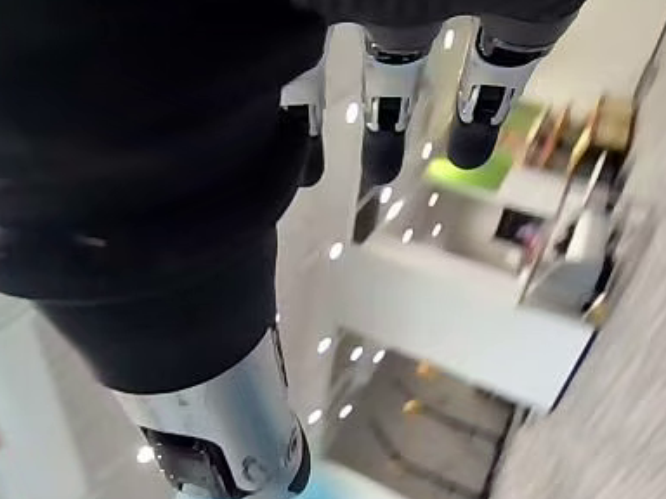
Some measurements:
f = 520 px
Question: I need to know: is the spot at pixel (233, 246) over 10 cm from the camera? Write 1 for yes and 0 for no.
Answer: 0

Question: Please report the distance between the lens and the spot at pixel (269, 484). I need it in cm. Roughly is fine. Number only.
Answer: 21

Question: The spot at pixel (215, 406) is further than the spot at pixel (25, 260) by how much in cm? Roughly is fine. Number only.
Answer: 11

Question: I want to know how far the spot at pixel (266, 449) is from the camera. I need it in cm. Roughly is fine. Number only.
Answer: 20

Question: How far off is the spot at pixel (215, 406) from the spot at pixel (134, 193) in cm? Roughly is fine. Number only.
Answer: 13

